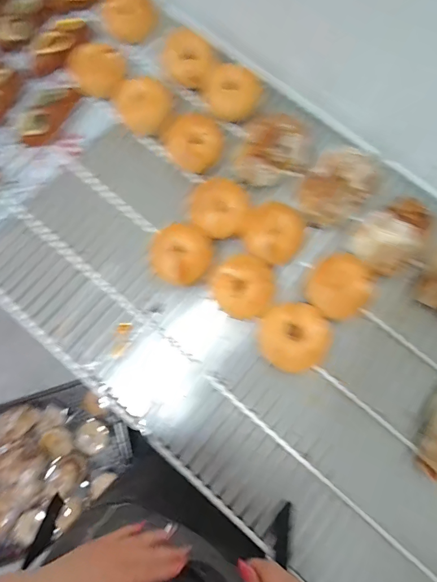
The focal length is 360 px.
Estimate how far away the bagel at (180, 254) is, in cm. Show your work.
Opposite edges: (148, 254), (213, 254)
Physical span ≈ 10.6 cm
Span in the image = 213 - 148 = 65 px
Depth = focal length × physical span / span in the image = 360 × 10.6 / 65 = 58.7 cm
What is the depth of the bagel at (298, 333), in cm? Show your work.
Opposite edges: (256, 337), (331, 337)
Physical span ≈ 11.5 cm
Span in the image = 331 - 256 = 75 px
Depth = focal length × physical span / span in the image = 360 × 11.5 / 75 = 55.2 cm
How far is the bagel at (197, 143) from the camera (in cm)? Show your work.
Opposite edges: (193, 112), (193, 174)
Physical span ≈ 10.7 cm
Span in the image = 174 - 112 = 62 px
Depth = focal length × physical span / span in the image = 360 × 10.7 / 62 = 62.1 cm
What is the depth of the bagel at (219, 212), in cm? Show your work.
Opposite edges: (188, 205), (250, 205)
Physical span ≈ 10.4 cm
Span in the image = 250 - 188 = 62 px
Depth = focal length × physical span / span in the image = 360 × 10.4 / 62 = 60.4 cm
